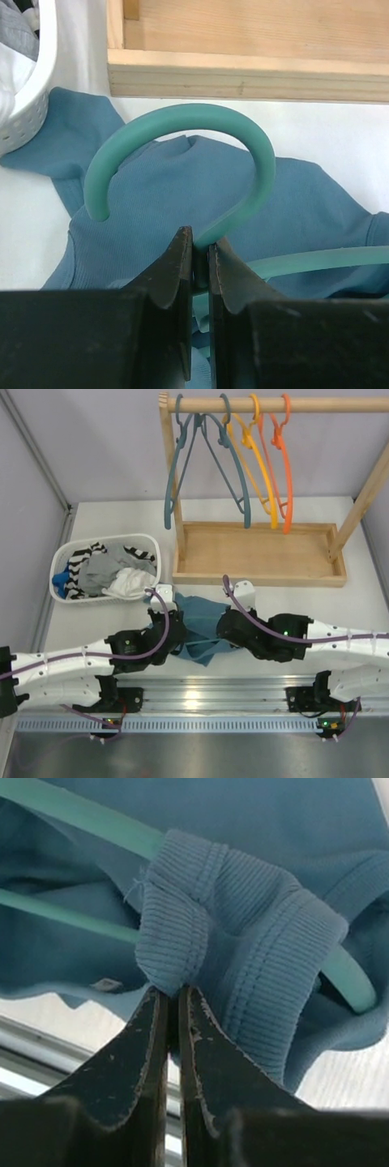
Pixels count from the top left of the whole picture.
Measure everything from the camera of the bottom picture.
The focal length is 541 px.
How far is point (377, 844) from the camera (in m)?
0.280
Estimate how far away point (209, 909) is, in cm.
15.9
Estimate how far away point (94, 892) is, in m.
0.281
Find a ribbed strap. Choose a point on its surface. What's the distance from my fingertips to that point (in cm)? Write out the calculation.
Where the fingertips would meet: pixel (174, 997), depth ≈ 14.9 cm
Ribbed strap: pixel (230, 921), depth ≈ 15.9 cm
Ahead = object depth − fingertip depth = 15.9 − 14.9 = 1.0 cm
Right of the fingertips ≈ 1.6 cm
Down from the fingertips ≈ -2.1 cm
Total distance = √(ahead² + right² + down²) = √(1.0² + 1.6² + (-2.1)²) = 2.8 cm
